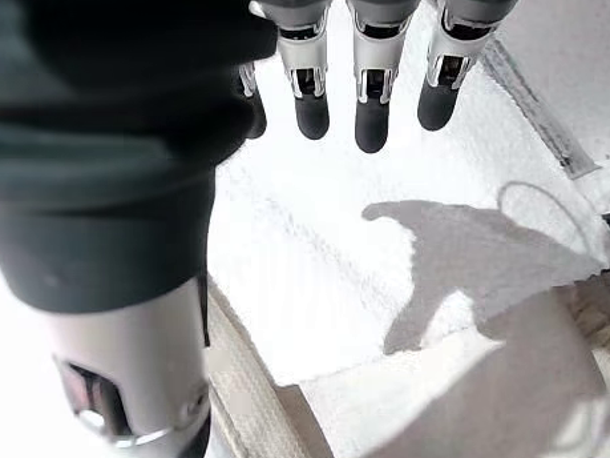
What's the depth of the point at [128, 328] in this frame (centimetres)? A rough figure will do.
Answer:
Around 7 centimetres.
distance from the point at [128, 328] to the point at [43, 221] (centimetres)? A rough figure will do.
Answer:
That's roughly 2 centimetres.
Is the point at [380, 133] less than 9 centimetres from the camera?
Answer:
No
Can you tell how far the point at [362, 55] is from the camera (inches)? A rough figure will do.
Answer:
Roughly 6 inches.
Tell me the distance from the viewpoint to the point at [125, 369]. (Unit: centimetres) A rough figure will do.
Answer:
7 centimetres, roughly.
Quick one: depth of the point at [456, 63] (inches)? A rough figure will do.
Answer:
6 inches from the camera.
